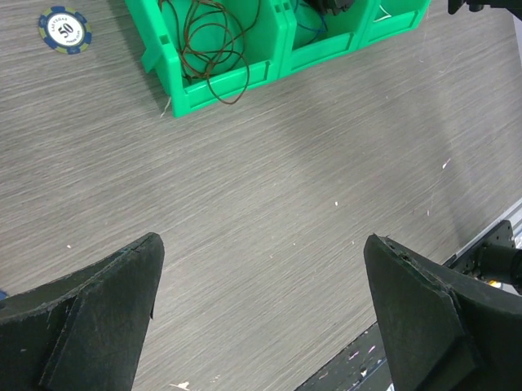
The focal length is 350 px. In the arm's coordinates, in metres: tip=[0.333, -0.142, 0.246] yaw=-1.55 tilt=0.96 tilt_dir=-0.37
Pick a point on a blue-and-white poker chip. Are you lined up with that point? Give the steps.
Blue-and-white poker chip: pixel (63, 24)
Spot straight below the gripper: (158, 212)
Offset right in the image ~ -0.082 m
Offset up in the image ~ 0.168 m
Image right, in the arm's axes = (cos(yaw), sin(yaw)) = (cos(-1.55), sin(-1.55)) = (0.021, -1.000)
Image up, in the arm's axes = (-sin(yaw), cos(yaw)) = (1.000, 0.021)
Move = offset right * image right + offset up * image up = -0.082 * (0.021, -1.000) + 0.168 * (1.000, 0.021) = (0.166, 0.086) m
Goal = tip + move = (0.333, -0.142) + (0.166, 0.086) = (0.499, -0.056) m
Length of the move = sqrt(0.166**2 + 0.086**2) = 0.187 m
Lined up (within 0.02 m)? 0.187 >= 0.02, so no
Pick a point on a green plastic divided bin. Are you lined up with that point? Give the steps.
Green plastic divided bin: pixel (192, 97)
Spot straight below the gripper: (158, 212)
Offset right in the image ~ 0.023 m
Offset up in the image ~ 0.109 m
Image right, in the arm's axes = (cos(yaw), sin(yaw)) = (cos(-1.55), sin(-1.55)) = (0.021, -1.000)
Image up, in the arm's axes = (-sin(yaw), cos(yaw)) = (1.000, 0.021)
Move = offset right * image right + offset up * image up = 0.023 * (0.021, -1.000) + 0.109 * (1.000, 0.021) = (0.109, -0.021) m
Goal = tip + move = (0.333, -0.142) + (0.109, -0.021) = (0.442, -0.163) m
Length of the move = sqrt(0.109**2 + (-0.021)**2) = 0.111 m
Lined up (within 0.02 m)? 0.111 >= 0.02, so no
